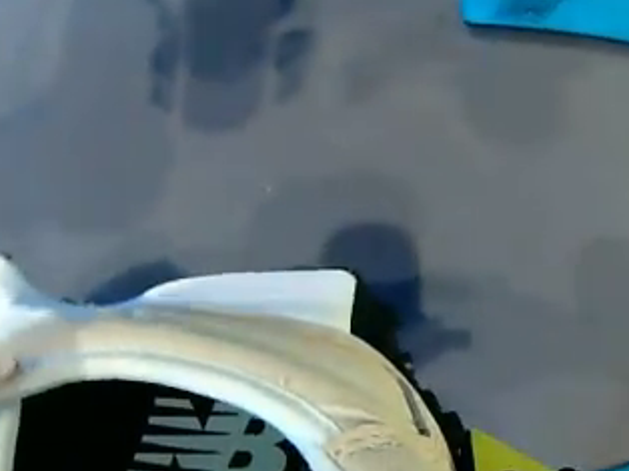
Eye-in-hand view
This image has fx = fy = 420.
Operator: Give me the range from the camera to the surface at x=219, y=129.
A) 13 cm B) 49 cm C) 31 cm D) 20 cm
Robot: C)
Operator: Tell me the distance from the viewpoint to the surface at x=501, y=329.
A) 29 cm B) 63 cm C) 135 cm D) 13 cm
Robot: A)
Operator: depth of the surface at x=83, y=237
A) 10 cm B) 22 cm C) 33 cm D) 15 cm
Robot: C)
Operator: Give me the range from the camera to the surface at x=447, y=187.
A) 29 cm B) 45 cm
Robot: A)
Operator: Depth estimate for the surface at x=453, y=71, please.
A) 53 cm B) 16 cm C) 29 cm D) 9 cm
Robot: C)
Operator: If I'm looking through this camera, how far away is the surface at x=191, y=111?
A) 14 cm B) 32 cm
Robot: B)
